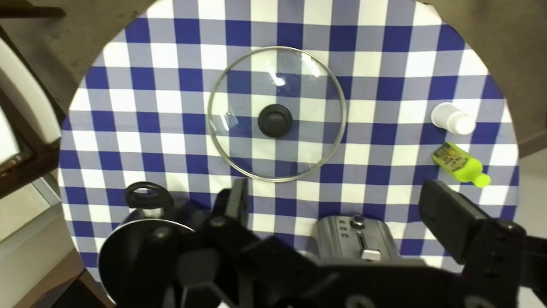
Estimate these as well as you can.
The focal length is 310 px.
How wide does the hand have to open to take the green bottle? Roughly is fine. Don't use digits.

forty-three millimetres

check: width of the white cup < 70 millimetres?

yes

